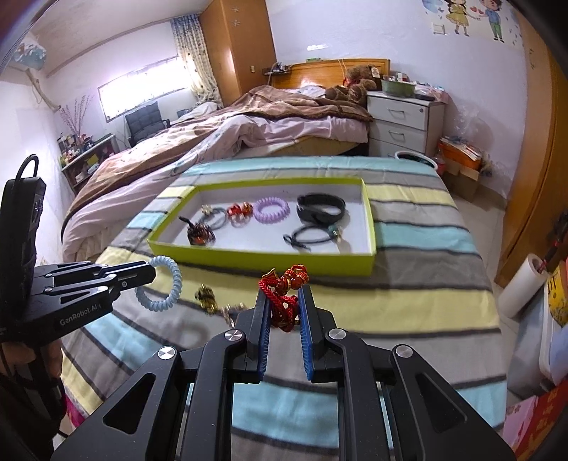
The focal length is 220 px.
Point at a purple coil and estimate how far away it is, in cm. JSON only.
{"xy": [267, 218], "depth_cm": 29.4}
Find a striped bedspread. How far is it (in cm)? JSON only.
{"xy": [426, 296], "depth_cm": 17.5}
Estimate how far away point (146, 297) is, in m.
0.17
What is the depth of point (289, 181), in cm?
32.3
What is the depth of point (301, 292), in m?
0.11
